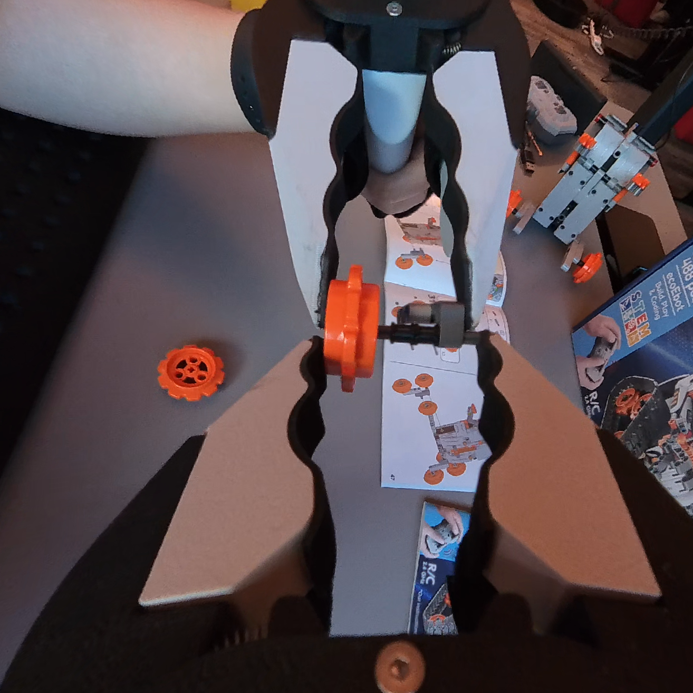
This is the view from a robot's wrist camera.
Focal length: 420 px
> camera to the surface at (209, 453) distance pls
Estimated at 9.1cm.
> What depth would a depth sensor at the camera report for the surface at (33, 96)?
It's 32.4cm away.
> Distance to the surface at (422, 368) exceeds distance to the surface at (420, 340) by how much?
My estimate is 21.6cm.
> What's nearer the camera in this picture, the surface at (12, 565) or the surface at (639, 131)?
That's the surface at (12, 565).
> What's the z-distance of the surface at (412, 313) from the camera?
14.1cm or so.
